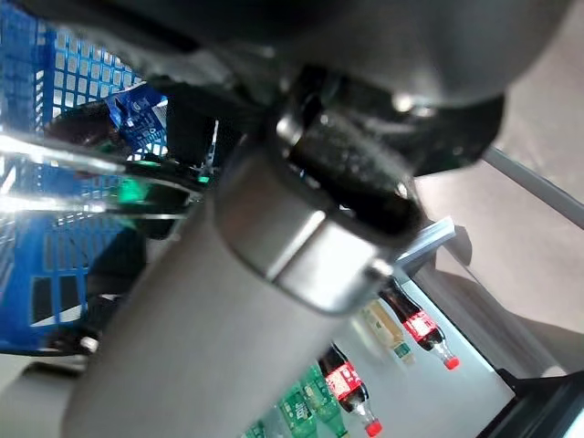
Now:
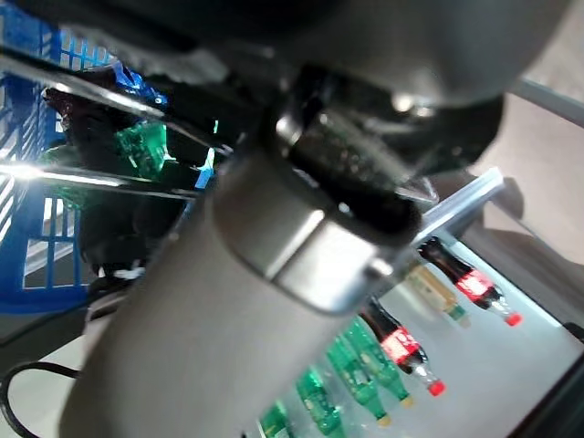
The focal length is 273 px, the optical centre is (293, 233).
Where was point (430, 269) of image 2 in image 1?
[382, 305]
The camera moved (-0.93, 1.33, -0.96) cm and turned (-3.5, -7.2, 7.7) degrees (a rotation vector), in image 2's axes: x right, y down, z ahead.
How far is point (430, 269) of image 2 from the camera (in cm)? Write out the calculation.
In image 1: (382, 305)
Lens distortion: small
Without the rotation = (382, 305) rotated by (3.5, 7.2, -7.7) degrees = (429, 275)
Disparity in y = 275 − 269 = 6 px, too small to triangulate
Depth ≈ 74.6 cm
